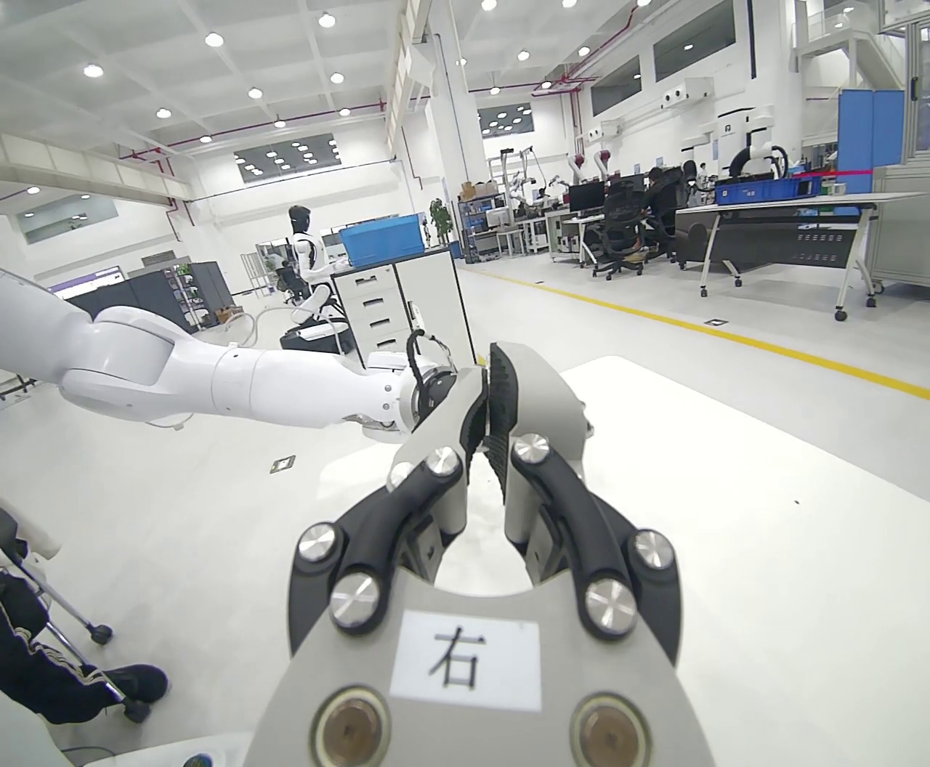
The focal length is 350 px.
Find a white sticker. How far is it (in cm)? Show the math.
Position in the image: (498, 648)
Endpoints: (397, 654), (541, 667)
Size in pixels = √((541 − 397)² + (667 − 654)²) = 145 px
Real size ≈ 2.5 cm
Depth = focal length × real size / size in pixels = 350 × 2.5 / 145 = 6.0 cm
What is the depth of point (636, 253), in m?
4.214
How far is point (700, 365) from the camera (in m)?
1.912
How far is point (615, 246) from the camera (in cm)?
421.8
